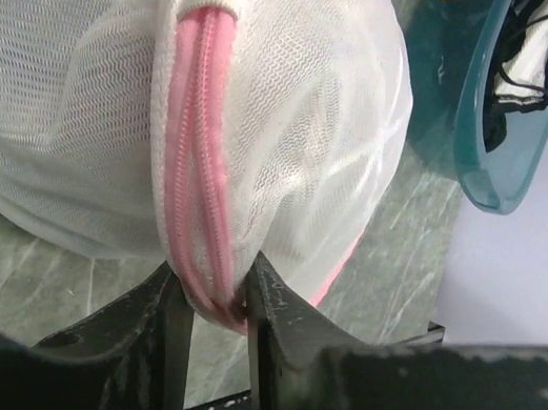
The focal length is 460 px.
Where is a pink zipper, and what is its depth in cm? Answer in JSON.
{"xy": [207, 26], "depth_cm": 9.8}
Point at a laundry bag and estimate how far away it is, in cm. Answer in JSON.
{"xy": [176, 81], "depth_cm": 9.9}
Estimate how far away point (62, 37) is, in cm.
12.5
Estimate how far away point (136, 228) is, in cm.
15.6
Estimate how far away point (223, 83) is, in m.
0.10
